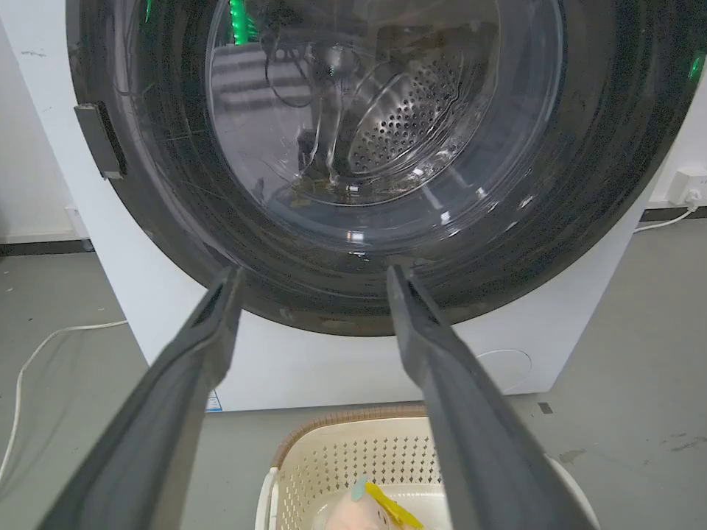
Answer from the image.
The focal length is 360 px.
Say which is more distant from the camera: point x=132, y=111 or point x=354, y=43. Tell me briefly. Point x=354, y=43 is further away.
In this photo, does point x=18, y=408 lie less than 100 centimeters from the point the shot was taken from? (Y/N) Y
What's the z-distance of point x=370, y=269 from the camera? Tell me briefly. The depth is 38.8 centimeters.
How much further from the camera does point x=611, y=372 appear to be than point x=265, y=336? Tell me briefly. Approximately 21.0 centimeters.
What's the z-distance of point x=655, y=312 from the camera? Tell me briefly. I'd say 79.8 centimeters.
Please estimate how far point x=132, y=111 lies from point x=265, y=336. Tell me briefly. About 29.9 centimeters apart.
